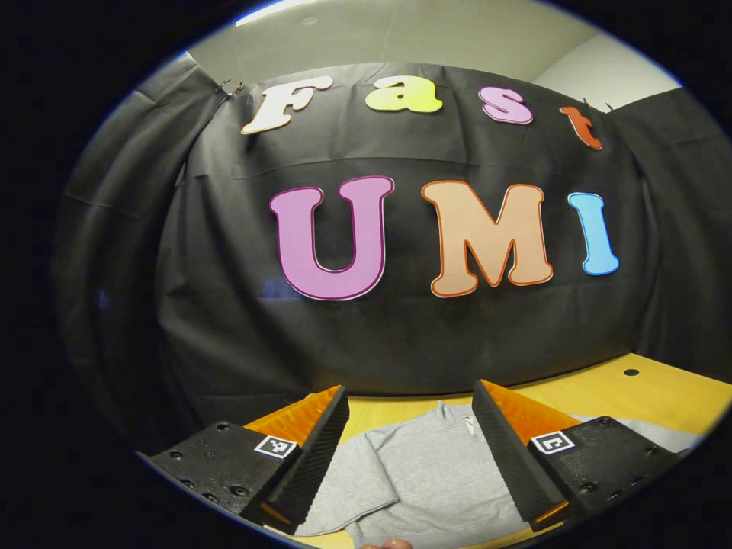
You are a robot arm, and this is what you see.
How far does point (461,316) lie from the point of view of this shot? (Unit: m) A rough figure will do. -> 0.54
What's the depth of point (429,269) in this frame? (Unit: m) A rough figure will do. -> 0.54
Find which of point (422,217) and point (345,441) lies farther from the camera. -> point (422,217)
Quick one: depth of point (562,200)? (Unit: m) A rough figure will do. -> 0.49
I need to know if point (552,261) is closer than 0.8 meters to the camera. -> Yes.
